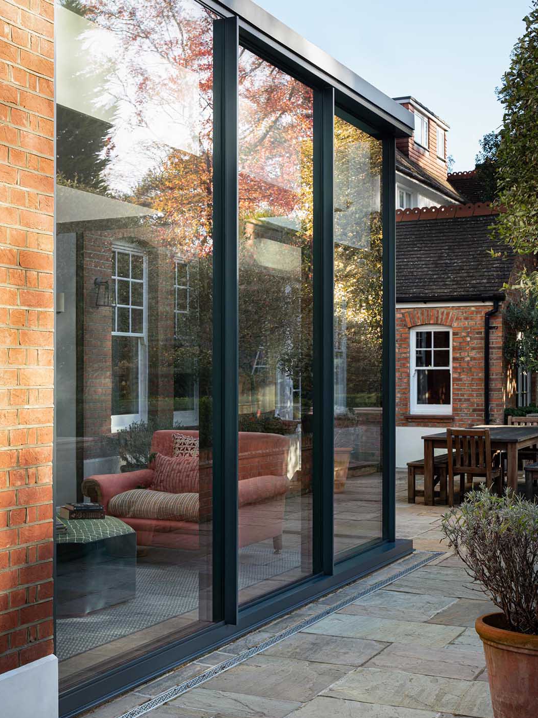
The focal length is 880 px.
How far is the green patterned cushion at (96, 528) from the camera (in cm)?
419.9
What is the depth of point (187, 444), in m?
4.930
